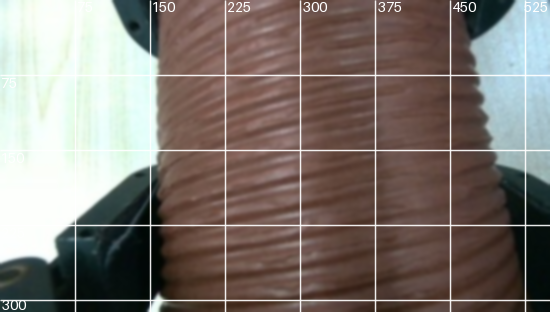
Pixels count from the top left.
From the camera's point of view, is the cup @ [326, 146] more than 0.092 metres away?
nope
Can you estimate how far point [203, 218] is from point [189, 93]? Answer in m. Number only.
0.022
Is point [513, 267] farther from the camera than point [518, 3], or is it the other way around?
point [518, 3]
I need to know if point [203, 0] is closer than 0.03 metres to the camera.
nope
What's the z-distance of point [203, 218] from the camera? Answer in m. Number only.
0.060
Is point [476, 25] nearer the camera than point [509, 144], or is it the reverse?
point [476, 25]
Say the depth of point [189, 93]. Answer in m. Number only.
0.064
